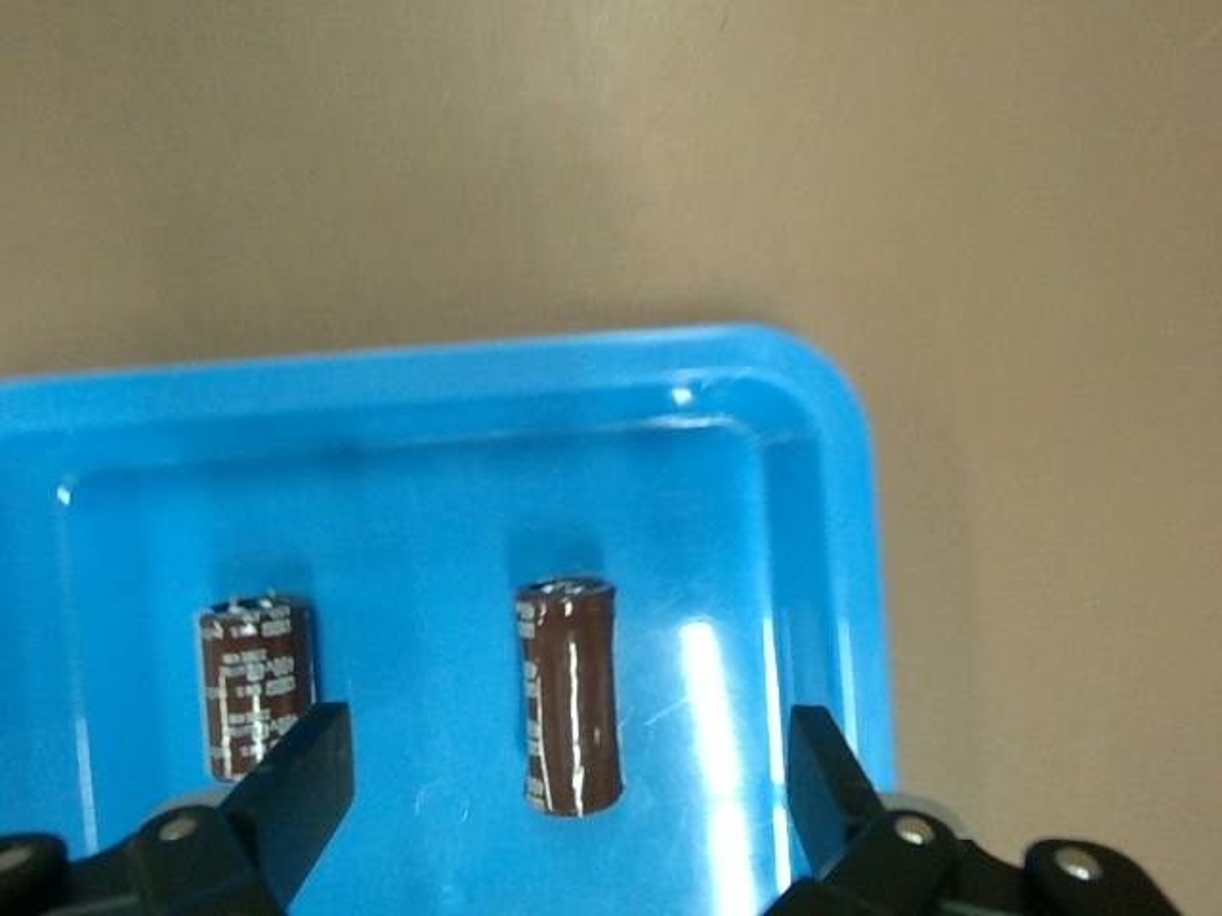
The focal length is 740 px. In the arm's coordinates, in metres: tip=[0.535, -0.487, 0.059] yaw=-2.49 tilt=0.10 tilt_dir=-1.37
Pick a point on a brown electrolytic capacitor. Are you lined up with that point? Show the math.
Brown electrolytic capacitor: at (571, 697)
Spot straight below the gripper: (573, 699)
Offset right in the image ≈ -0.001 m
Offset up in the image ≈ 0.001 m
Image right, in the arm's axes = (cos(yaw), sin(yaw)) = (cos(-2.49), sin(-2.49)) = (-0.795, -0.606)
Image up, in the arm's axes = (-sin(yaw), cos(yaw)) = (0.606, -0.795)
Move = offset right × image right + offset up × image up = -0.001 × (-0.795, -0.606) + 0.001 × (0.606, -0.795) = (0.001, 0.000) m
Target = tip + move = (0.535, -0.487) + (0.001, 0.000) = (0.536, -0.487) m
Distance to move = √(0.001² + 0.000²) = 0.001 m
Lined up (within 0.02 m)? 0.001 < 0.02, so yes
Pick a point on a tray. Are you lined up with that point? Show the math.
Tray: at (480, 373)
Spot straight below the gripper: (573, 699)
Offset right in the image ≈ -0.022 m
Offset up in the image ≈ 0.088 m
Image right, in the arm's axes = (cos(yaw), sin(yaw)) = (cos(-2.49), sin(-2.49)) = (-0.795, -0.606)
Image up, in the arm's axes = (-sin(yaw), cos(yaw)) = (0.606, -0.795)
Move = offset right × image right + offset up × image up = -0.022 × (-0.795, -0.606) + 0.088 × (0.606, -0.795) = (0.071, -0.057) m
Target = tip + move = (0.535, -0.487) + (0.071, -0.057) = (0.606, -0.544) m
Distance to move = √(0.071² + (-0.057)²) = 0.091 m
Lined up (within 0.02 m)? 0.091 ≥ 0.02, so no
